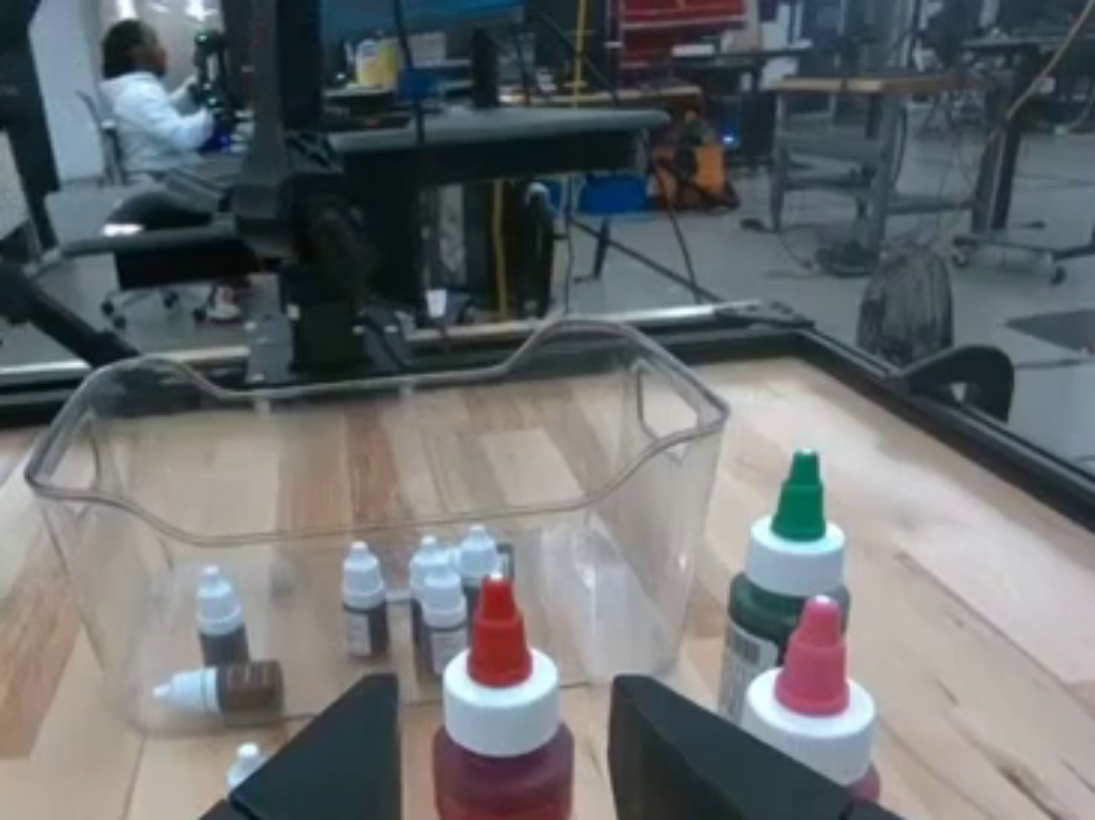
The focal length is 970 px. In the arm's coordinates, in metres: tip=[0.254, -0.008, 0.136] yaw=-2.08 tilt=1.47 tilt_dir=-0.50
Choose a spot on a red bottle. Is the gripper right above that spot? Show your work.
Red bottle: pixel (507, 746)
Spot straight below the gripper: below the image
Offset right in the image: about 0.009 m
Offset up in the image: about 0.088 m
Image right, in the arm's axes = (cos(yaw), sin(yaw)) = (cos(-2.08), sin(-2.08)) = (-0.487, -0.873)
Image up, in the arm's axes = (-sin(yaw), cos(yaw)) = (0.873, -0.487)
Move = offset right * image right + offset up * image up = 0.009 * (-0.487, -0.873) + 0.088 * (0.873, -0.487) = (0.072, -0.051) m
Goal = tip + move = (0.254, -0.008) + (0.072, -0.051) = (0.326, -0.059) m
Length of the move = sqrt(0.072^2 + (-0.051)^2) = 0.088 m
Lined up (within 0.02 m)? 0.088 >= 0.02, so no
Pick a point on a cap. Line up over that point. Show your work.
Cap: pixel (501, 644)
Spot straight below the gripper: below the image
Offset right in the image: about 0.008 m
Offset up in the image: about 0.098 m
Image right, in the arm's axes = (cos(yaw), sin(yaw)) = (cos(-2.08), sin(-2.08)) = (-0.487, -0.873)
Image up, in the arm's axes = (-sin(yaw), cos(yaw)) = (0.873, -0.487)
Move = offset right * image right + offset up * image up = 0.008 * (-0.487, -0.873) + 0.098 * (0.873, -0.487) = (0.082, -0.055) m
Goal = tip + move = (0.254, -0.008) + (0.082, -0.055) = (0.336, -0.063) m
Length of the move = sqrt(0.082^2 + (-0.055)^2) = 0.099 m
Lined up already (within 0.02 m)? 0.099 >= 0.02, so no
